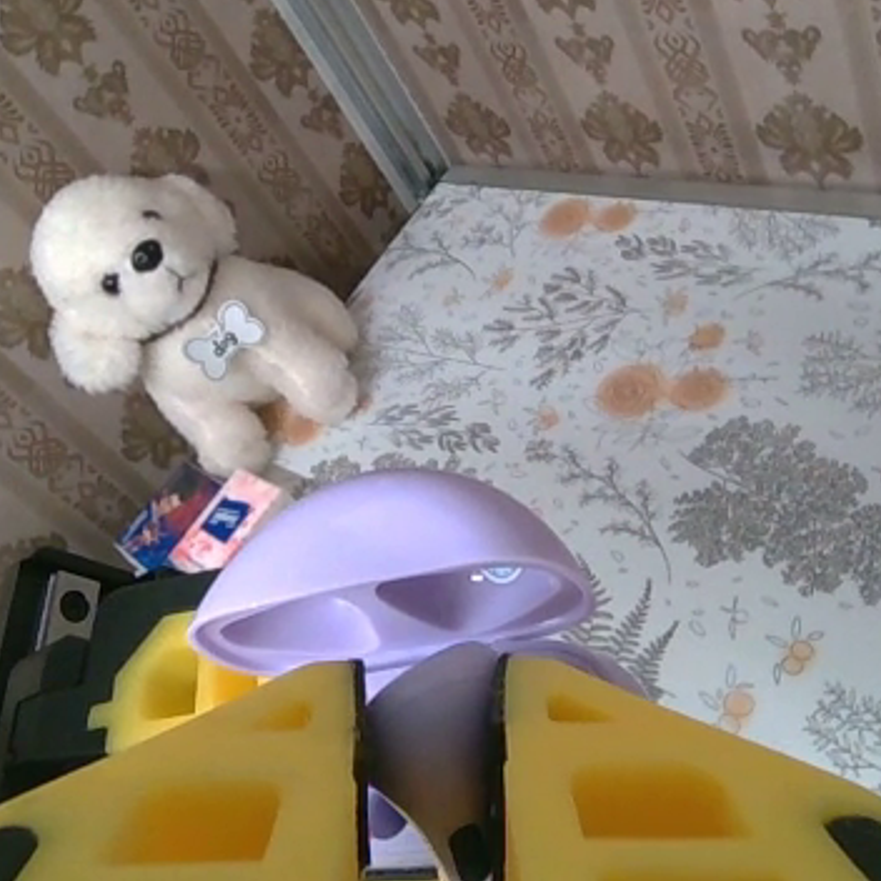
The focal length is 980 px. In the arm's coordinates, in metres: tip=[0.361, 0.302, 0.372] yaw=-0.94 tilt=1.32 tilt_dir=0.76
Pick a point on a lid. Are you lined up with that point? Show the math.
Lid: at (386, 579)
Going straight down, the gripper lands at: (427, 712)
Gap right in the image ≈ -0.002 m
Gap up in the image ≈ 0.013 m
Image right, in the arm's axes = (cos(yaw), sin(yaw)) = (cos(-0.94), sin(-0.94)) = (0.590, -0.808)
Image up, in the arm's axes = (-sin(yaw), cos(yaw)) = (0.808, 0.590)
Move = gap right * image right + gap up * image up = -0.002 * (0.590, -0.808) + 0.013 * (0.808, 0.590) = (0.009, 0.009) m
Goal = tip + move = (0.361, 0.302) + (0.009, 0.009) = (0.370, 0.311) m
Length of the move = sqrt(0.009^2 + 0.009^2) = 0.013 m
Lined up (within 0.02 m)? 0.013 < 0.02, so yes
